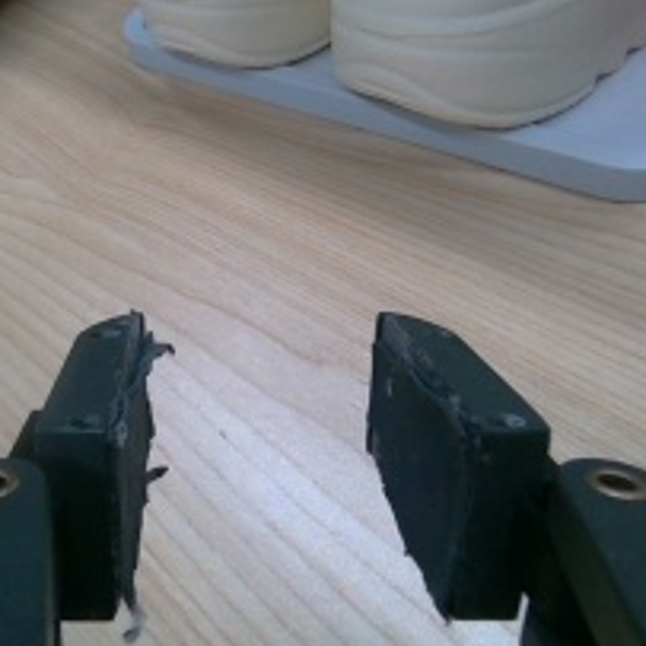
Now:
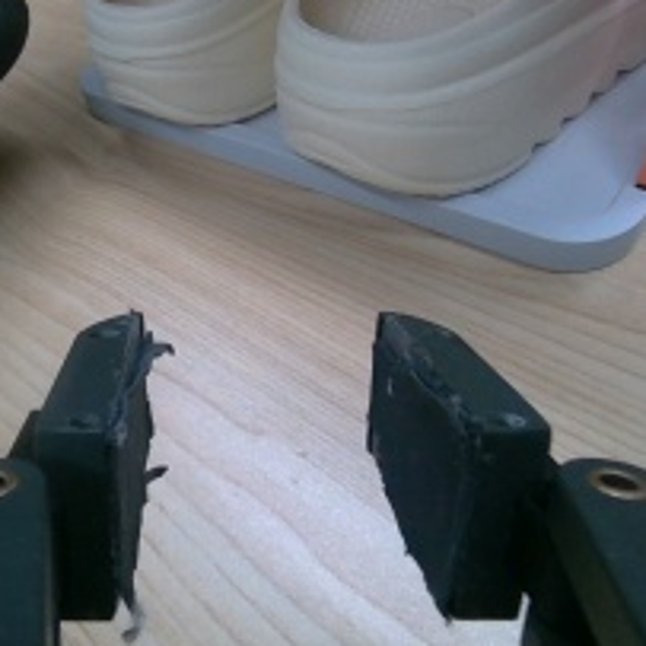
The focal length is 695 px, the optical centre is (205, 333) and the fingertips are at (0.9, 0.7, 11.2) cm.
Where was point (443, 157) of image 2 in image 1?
[506, 85]
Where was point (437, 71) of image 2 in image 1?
out of view
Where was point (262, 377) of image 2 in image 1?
[319, 308]
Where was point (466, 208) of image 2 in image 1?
[527, 139]
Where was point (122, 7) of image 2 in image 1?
out of view
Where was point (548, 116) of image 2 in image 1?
[613, 46]
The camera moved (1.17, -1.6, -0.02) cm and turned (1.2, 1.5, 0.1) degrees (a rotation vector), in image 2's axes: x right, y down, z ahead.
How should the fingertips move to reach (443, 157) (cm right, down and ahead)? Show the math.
Match in image 1: (506, 85)
Lens distortion: small
Corrected for the turn = (506, 85) rotated by (-1.2, -1.5, -0.1) degrees = (482, 103)
Shift in y = 103 - 157 = -54 px
Pixels from centre = 103 - 333 = -230 px
Depth = (focal length × move down - pixels from centre × move ahead) / shift = (695 × (-1.6) - (-230) × (-0.02)) / (-54) = (-1112 - 4.6) / (-54) = -1116.6 / (-54) = 20.7 cm
Right of the camera = (x - centre x) × depth / focal length = (443 - 205) × 20.7 / 695 = 7.1 cm
Down from the camera = (y - centre y) × depth / focal length = (157 - 333) × 20.7 / 695 = -5.2 cm
From the fingertips = (right, down, depth) - fingertips = (7.1, -5.2, 20.7) - (0.9, 0.7, 11.2) = (6.2, -5.9, 9.5) cm
Would the fingertips close on that exact spot? no
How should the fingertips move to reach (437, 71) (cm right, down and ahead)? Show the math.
Match in image 1: out of view, so can't triangulate
Depth by eye ≈ 18.8 cm
Right of the camera = (x - centre x) × depth / focal length = (437 - 205) × 18.8 / 695 = 6.3 cm
Down from the camera = (y - centre y) × depth / focal length = (71 - 333) × 18.8 / 695 = -7.1 cm
From the fingertips = (right, down, depth) - fingertips = (6.3, -7.1, 18.8) - (0.9, 0.7, 11.2) = (5.4, -7.8, 7.6) cm
Would the fingertips close on that exact spot? no
